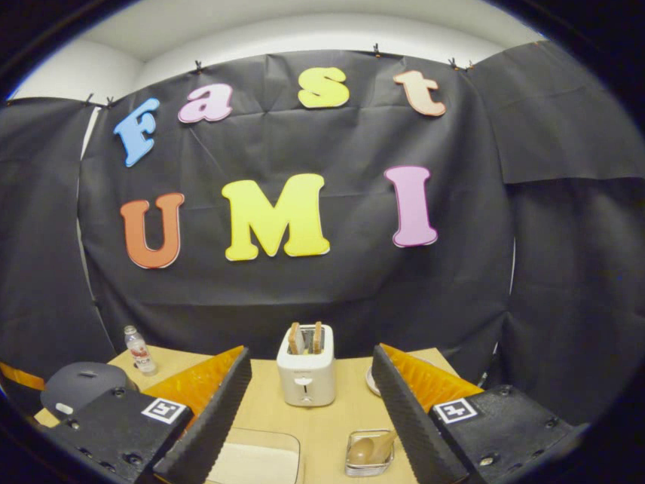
> What's the range from the camera to the spot at x=469, y=186?
[A] 762 mm [B] 257 mm [C] 443 mm [D] 150 mm
A
> 600 mm — is the spot at x=471, y=231 closer than that to the camera?
[A] Yes [B] No
B
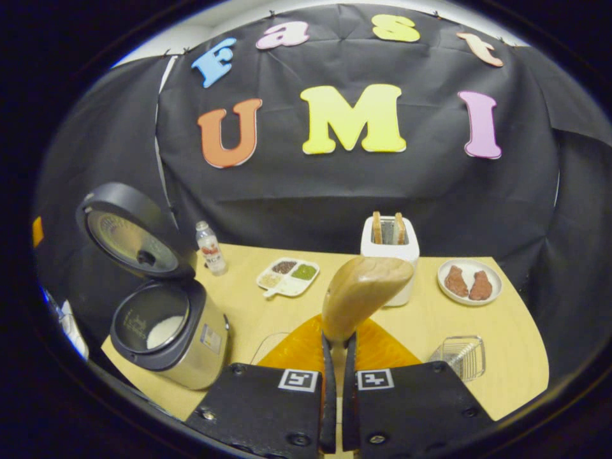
> What's the range from the camera to the spot at x=185, y=116?
[A] 217 mm [B] 433 mm [C] 611 mm [D] 306 mm
C
> 300 mm — is the spot at x=367, y=178 closer than that to the camera?
[A] Yes [B] No
B
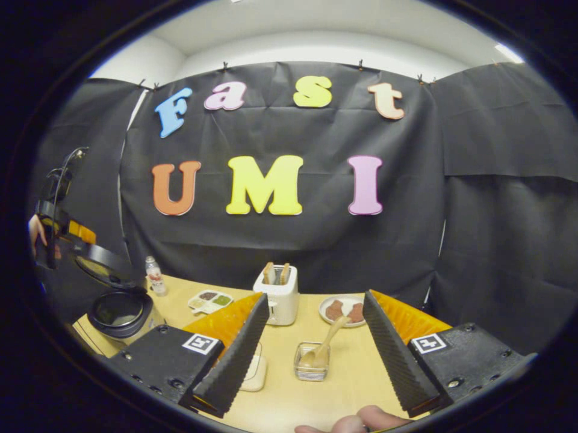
> What's the range from the camera to the spot at x=348, y=210?
[A] 403 mm [B] 831 mm
B
> 2000 mm — is the spot at x=290, y=214 closer than that to the camera?
[A] Yes [B] No
A
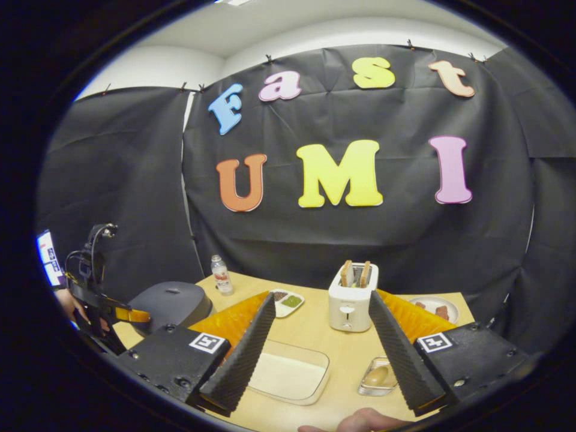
> What's the range from the camera to the spot at x=446, y=174?
[A] 1218 mm [B] 802 mm [C] 528 mm
C
> 2000 mm — is the spot at x=399, y=274 closer than that to the camera?
[A] Yes [B] No
A
